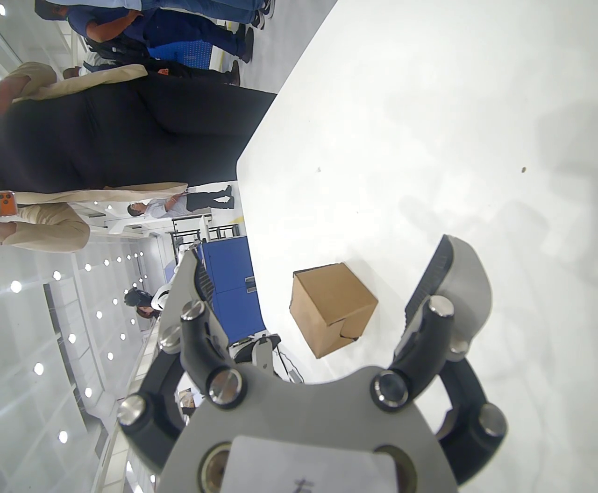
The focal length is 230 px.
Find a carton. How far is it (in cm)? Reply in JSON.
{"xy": [331, 306], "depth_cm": 26.4}
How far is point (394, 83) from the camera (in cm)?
21.7
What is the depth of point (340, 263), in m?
0.33
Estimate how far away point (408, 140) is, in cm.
21.5
